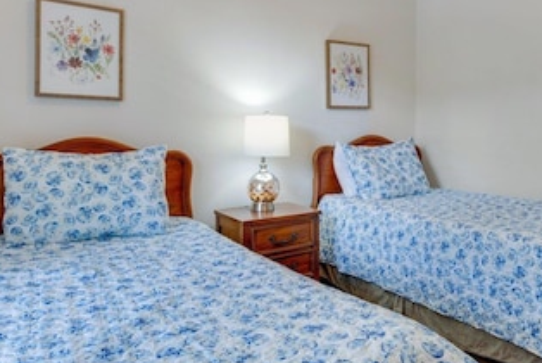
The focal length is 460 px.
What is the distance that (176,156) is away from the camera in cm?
267

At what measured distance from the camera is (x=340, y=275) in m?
2.90

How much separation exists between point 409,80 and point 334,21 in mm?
859

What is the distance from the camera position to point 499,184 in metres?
2.99

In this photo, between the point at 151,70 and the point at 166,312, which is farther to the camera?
the point at 151,70

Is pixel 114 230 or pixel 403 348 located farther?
pixel 114 230

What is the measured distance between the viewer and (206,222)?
2.88 meters

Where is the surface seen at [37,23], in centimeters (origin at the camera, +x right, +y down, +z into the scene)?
(-108, -76, 238)

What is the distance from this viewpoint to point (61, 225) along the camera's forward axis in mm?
2081

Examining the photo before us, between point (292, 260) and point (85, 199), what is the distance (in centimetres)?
110

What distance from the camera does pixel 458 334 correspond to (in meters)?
2.12

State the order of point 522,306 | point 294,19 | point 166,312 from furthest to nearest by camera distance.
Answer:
point 294,19 > point 522,306 > point 166,312

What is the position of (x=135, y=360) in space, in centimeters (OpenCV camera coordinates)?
(-26, 36, 103)

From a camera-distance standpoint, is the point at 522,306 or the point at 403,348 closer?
the point at 403,348

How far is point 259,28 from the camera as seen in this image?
294 centimetres

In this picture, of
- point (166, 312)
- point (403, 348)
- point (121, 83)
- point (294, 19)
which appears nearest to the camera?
point (403, 348)

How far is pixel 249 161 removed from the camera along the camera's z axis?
2.99m

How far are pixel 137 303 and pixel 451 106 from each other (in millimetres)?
2780

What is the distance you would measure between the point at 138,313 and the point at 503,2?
295cm

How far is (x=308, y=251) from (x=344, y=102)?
1169 millimetres

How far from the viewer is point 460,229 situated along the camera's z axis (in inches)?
80.9

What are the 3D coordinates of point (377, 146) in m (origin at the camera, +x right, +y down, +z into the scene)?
(0.81, -0.27, 3.36)

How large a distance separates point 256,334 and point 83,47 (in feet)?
6.34
